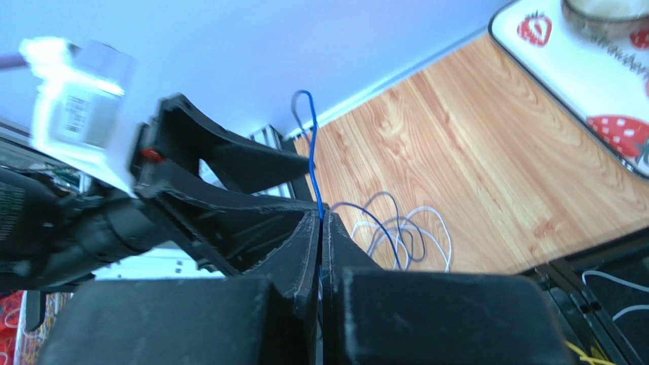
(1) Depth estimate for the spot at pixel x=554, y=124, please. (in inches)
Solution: 17.8
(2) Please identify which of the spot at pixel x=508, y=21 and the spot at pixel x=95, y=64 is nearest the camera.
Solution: spot at pixel x=95, y=64
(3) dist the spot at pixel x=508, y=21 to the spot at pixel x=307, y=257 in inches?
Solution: 23.8
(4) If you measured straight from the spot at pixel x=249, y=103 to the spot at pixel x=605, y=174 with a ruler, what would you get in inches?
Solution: 21.5
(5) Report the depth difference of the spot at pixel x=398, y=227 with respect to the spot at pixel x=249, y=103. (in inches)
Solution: -4.4
